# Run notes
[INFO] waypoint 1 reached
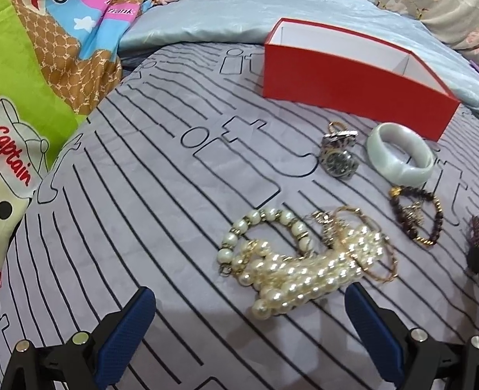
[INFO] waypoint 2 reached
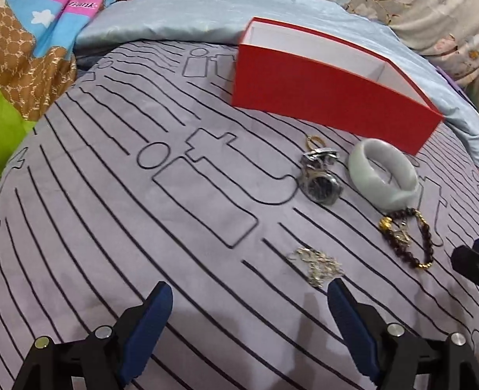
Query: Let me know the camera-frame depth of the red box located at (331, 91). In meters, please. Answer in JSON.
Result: {"answer_m": 0.198}
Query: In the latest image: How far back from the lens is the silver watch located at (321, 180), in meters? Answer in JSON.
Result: {"answer_m": 0.164}
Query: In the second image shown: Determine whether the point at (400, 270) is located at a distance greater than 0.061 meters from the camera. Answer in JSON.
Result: {"answer": true}
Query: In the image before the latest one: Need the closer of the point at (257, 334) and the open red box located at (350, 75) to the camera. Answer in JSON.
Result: {"answer": "point at (257, 334)"}
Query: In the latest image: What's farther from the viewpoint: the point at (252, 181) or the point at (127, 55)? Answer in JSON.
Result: {"answer": "point at (127, 55)"}
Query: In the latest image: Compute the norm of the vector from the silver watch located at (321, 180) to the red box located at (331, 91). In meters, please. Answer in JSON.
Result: {"answer_m": 0.097}
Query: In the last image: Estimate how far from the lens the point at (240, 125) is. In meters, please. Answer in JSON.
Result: {"answer_m": 0.209}
